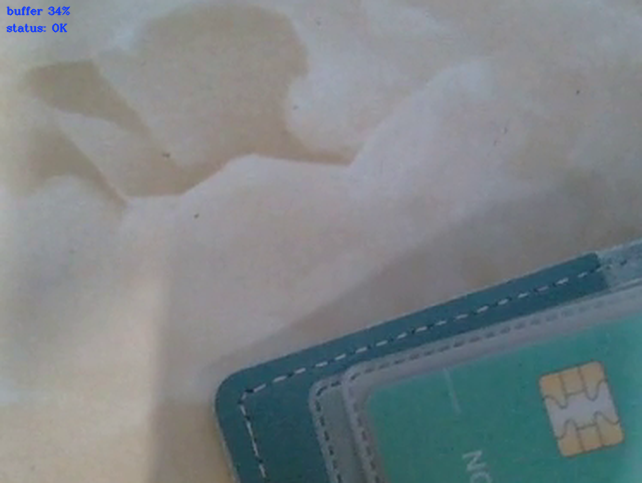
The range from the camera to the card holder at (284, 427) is 8.9 centimetres.
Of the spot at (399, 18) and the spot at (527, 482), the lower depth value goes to the spot at (527, 482).
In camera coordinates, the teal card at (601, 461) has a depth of 8.2 centimetres.
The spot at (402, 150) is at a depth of 11.0 centimetres.
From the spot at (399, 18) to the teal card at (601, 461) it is 7.5 centimetres.
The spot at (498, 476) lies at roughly 8.3 centimetres from the camera.
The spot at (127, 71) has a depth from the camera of 9.7 centimetres.
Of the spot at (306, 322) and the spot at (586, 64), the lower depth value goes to the spot at (306, 322).
